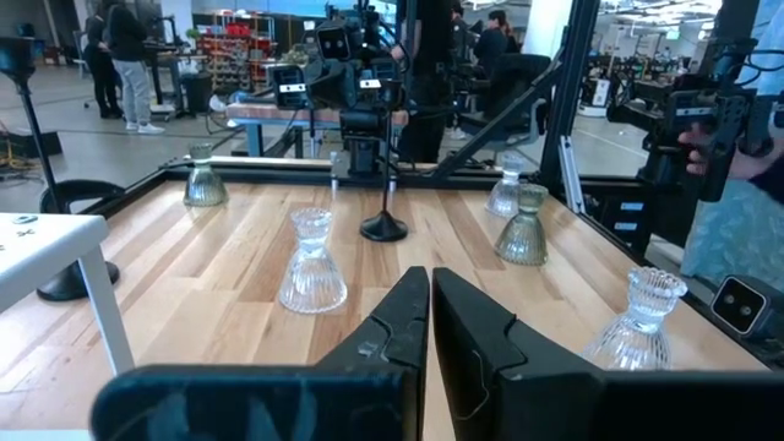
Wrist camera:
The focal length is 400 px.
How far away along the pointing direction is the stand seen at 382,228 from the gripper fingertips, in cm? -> Approx. 42.6 cm.
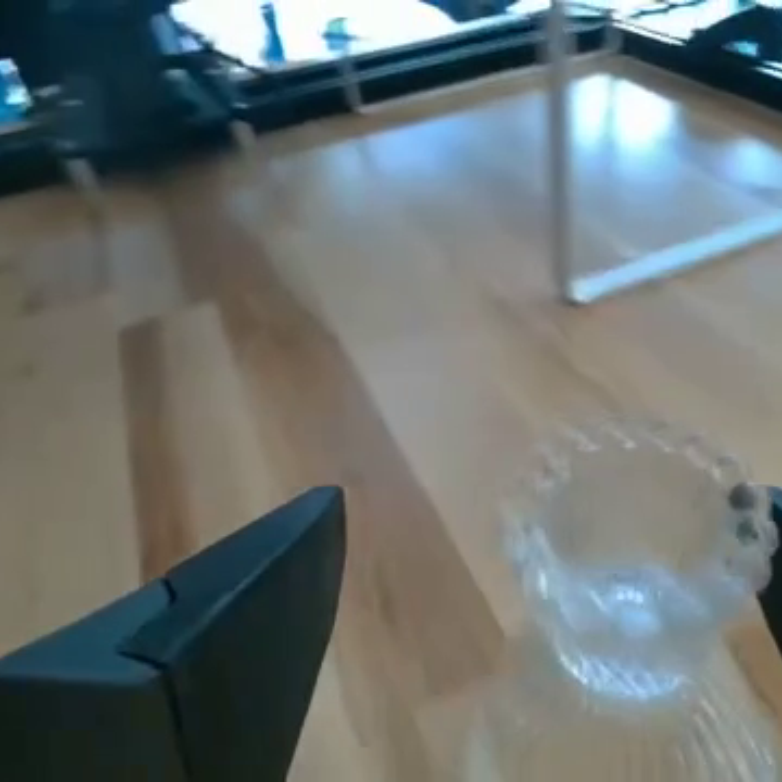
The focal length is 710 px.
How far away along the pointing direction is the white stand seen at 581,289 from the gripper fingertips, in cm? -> Approx. 20.2 cm.
